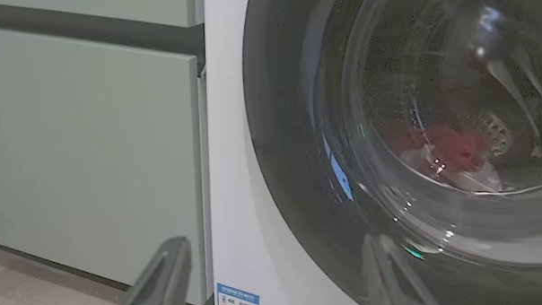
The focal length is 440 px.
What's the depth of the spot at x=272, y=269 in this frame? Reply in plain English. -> In camera coordinates, the spot at x=272, y=269 has a depth of 58.0 cm.
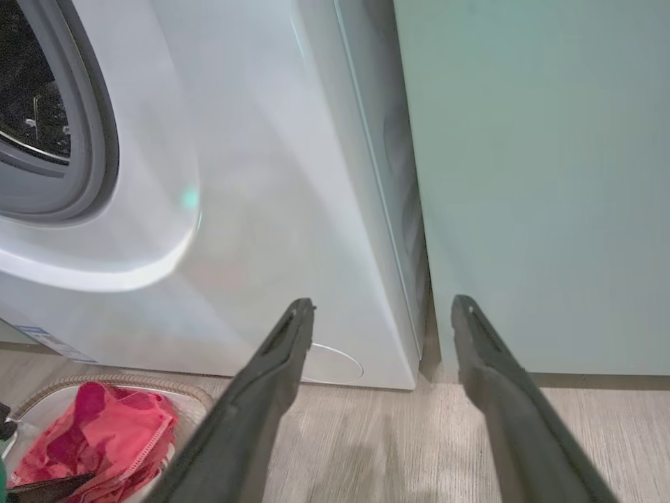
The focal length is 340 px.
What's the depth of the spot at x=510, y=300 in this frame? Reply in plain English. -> In camera coordinates, the spot at x=510, y=300 has a depth of 24.7 cm.
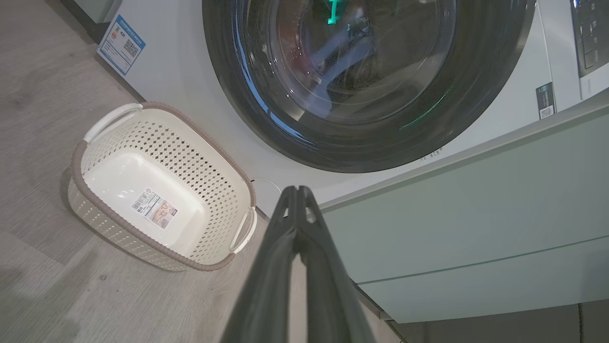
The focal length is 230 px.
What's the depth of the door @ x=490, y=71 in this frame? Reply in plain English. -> In camera coordinates, the door @ x=490, y=71 has a depth of 34.4 cm.
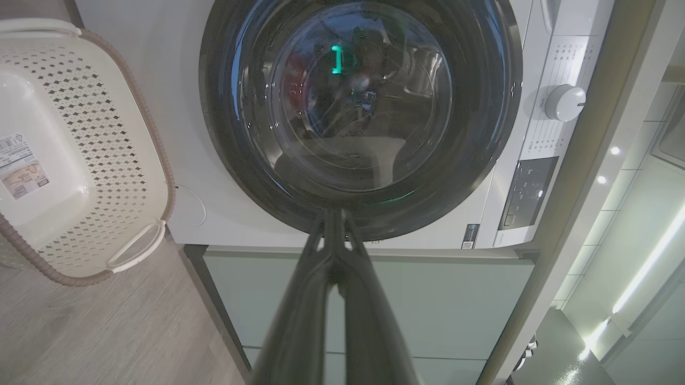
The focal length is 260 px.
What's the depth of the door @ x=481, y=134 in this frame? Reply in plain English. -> In camera coordinates, the door @ x=481, y=134 has a depth of 41.0 cm.
